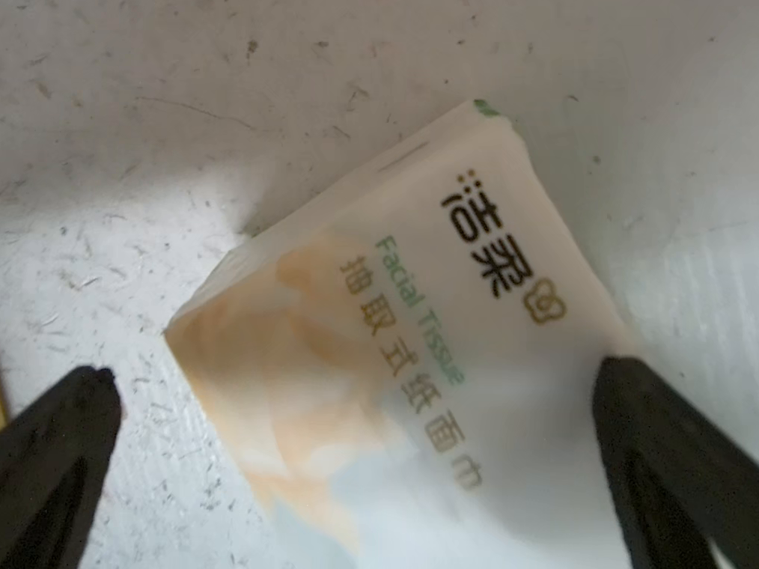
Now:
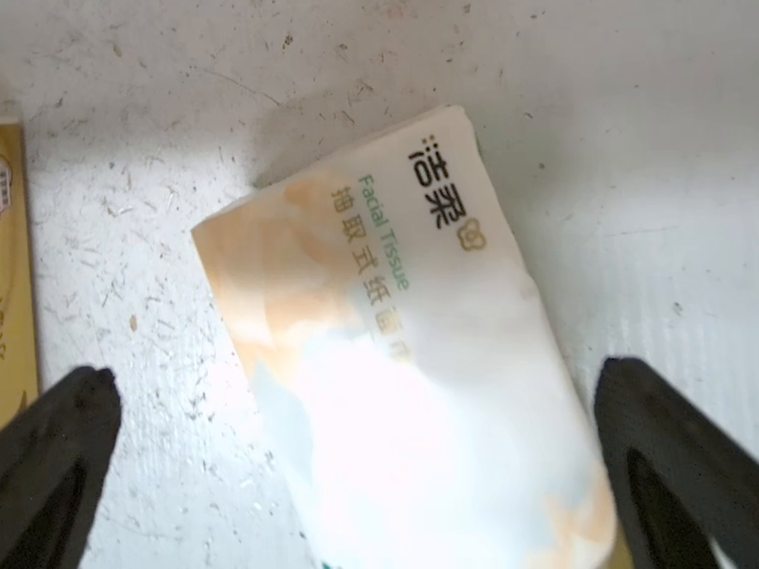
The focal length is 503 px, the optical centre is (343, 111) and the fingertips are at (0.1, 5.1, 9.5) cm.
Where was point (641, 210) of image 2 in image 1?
[731, 198]
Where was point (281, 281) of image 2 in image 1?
[288, 394]
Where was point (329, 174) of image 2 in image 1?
[334, 239]
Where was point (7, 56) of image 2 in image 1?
out of view
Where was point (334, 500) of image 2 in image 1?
out of view
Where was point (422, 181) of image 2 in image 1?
[465, 235]
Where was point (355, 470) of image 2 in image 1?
out of view
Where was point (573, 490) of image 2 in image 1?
out of view
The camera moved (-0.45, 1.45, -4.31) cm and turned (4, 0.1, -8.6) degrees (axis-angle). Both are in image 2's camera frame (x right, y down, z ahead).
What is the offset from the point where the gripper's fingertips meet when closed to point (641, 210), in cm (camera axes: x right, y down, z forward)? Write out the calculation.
In image 1: (731, 198)
Lens distortion: small
Without the rotation = (731, 198) rotated by (-4, -0.1, 8.6) degrees = (717, 293)
Shift in y = 293 - 210 = 83 px
Pixels from centre = 293 - 111 = 182 px
Depth = (focal length * move down - pixels from centre * move ahead) / shift = (503 * 1.45 - 182 * (-4.31)) / 83 = (729.35 - (-784.42)) / 83 = 1513.77 / 83 = 18.2 cm
Right of the camera: about 10.7 cm
Down from the camera: about 3.3 cm
Offset = (right, down, depth) - fingertips = (10.7, 3.3, 18.2) - (0.1, 5.1, 9.5) = (10.6, -1.8, 8.7) cm
Between the fingers? no
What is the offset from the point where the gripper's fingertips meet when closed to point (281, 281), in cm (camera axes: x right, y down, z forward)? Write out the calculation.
In image 1: (288, 394)
Lens distortion: small
Without the rotation = (288, 394) rotated by (-4, -0.1, 8.6) degrees = (239, 430)
Shift in y = 430 - 281 = 149 px
Pixels from centre = 430 - 111 = 319 px
Depth = (focal length * move down - pixels from centre * move ahead) / shift = (503 * 1.45 - 319 * (-4.31)) / 149 = (729.35 - (-1374.89)) / 149 = 2104.24 / 149 = 14.1 cm
Right of the camera: about -1.8 cm
Down from the camera: about 4.5 cm
Offset = (right, down, depth) - fingertips = (-1.8, 4.5, 14.1) - (0.1, 5.1, 9.5) = (-1.9, -0.6, 4.6) cm
Between the fingers? no
